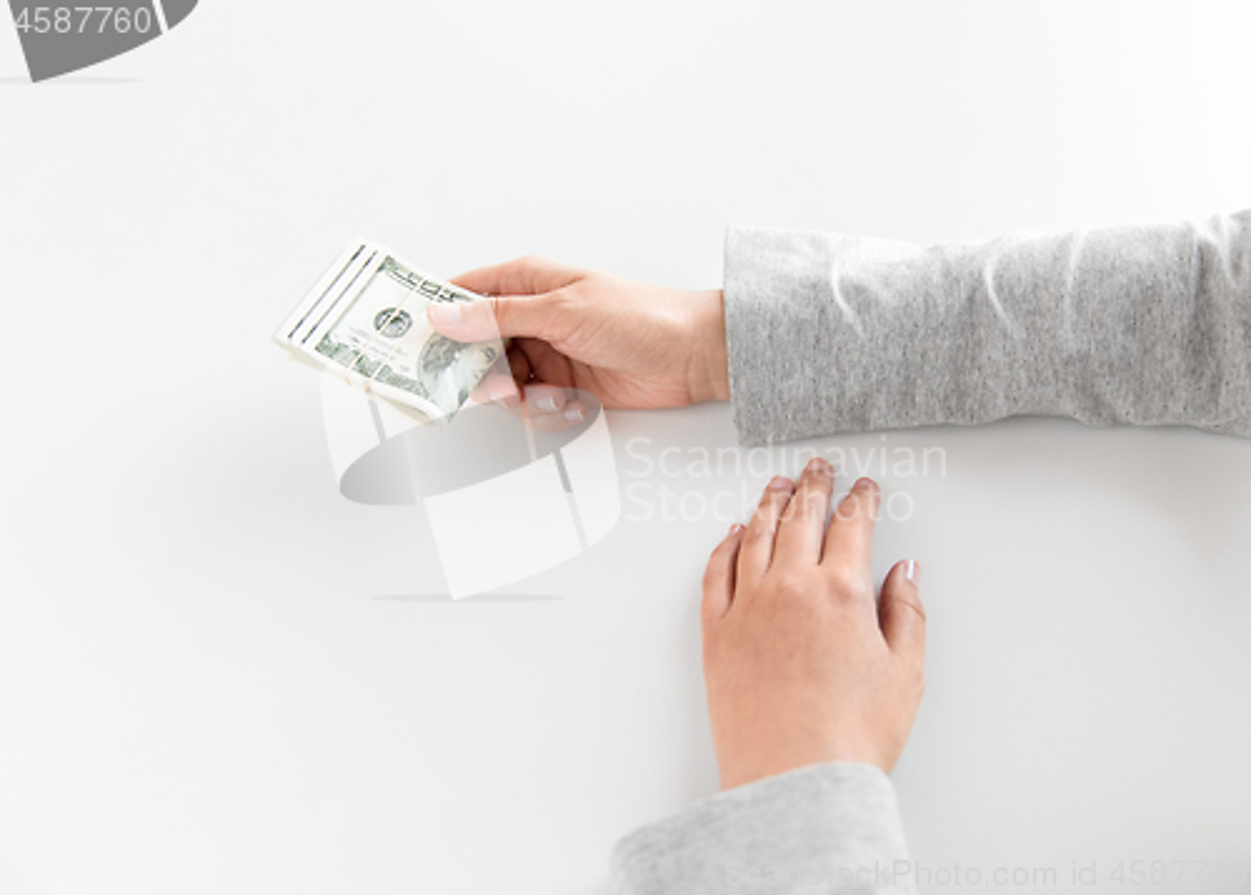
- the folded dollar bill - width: 6 centimeters
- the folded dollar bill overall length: 9 centimeters
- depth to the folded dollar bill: 63 centimeters
